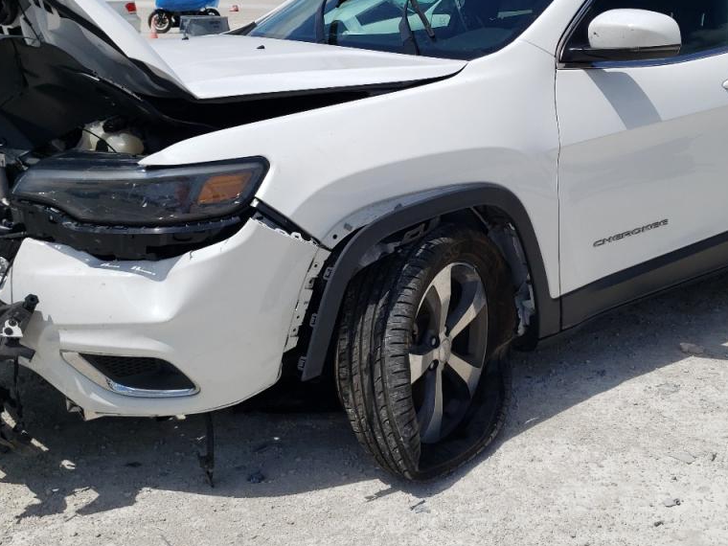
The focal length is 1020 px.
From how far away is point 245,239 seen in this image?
2.82m

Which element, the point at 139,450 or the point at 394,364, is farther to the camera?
the point at 139,450

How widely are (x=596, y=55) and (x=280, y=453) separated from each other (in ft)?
5.76

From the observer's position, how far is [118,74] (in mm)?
2959

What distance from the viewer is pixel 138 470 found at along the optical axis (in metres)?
3.50

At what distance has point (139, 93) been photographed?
9.68ft

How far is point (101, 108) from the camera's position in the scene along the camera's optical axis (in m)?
3.18

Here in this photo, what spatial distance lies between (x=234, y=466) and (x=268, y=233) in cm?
103

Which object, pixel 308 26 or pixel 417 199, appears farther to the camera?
pixel 308 26

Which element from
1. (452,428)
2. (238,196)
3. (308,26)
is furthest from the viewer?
(308,26)

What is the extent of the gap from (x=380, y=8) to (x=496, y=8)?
0.55m

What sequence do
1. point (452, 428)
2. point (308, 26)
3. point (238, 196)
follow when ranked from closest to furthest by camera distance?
1. point (238, 196)
2. point (452, 428)
3. point (308, 26)

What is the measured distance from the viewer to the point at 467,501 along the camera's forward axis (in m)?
3.23

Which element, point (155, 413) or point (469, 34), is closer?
point (155, 413)

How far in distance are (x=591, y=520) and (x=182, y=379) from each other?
1.29m

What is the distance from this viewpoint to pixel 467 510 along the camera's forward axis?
3183mm

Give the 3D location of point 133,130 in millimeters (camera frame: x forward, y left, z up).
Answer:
(3140, 695, 433)

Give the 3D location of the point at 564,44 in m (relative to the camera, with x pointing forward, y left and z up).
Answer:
(3.45, -0.69, 0.79)

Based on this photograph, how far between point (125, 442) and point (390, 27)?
5.84 ft

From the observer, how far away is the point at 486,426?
349cm

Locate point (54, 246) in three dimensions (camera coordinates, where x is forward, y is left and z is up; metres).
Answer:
(2.96, 0.87, 0.08)

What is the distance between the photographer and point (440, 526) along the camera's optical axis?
3108 mm

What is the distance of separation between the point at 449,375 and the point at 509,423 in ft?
1.41
